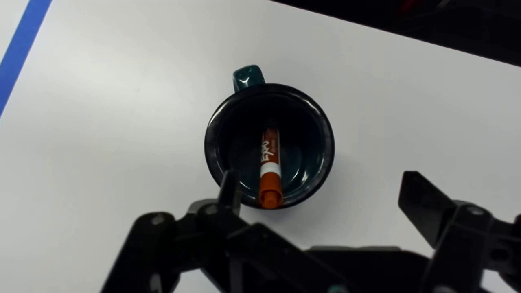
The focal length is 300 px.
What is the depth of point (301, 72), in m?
0.347
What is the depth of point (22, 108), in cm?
32.2
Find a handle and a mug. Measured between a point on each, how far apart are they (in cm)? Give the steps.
Handle: at (248, 77), depth ≈ 26.0 cm
Mug: at (261, 101), depth ≈ 25.6 cm
Offset across the image ≈ 2.4 cm
Depth offset = 26.0 - 25.6 = 0.4 cm
Straight-line distance = sqrt(offset across the image^2 + depth offset^2) = sqrt(2.4^2 + 0.4^2) = 2.4 cm
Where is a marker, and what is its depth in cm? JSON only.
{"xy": [270, 188], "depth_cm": 21.4}
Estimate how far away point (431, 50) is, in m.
0.361
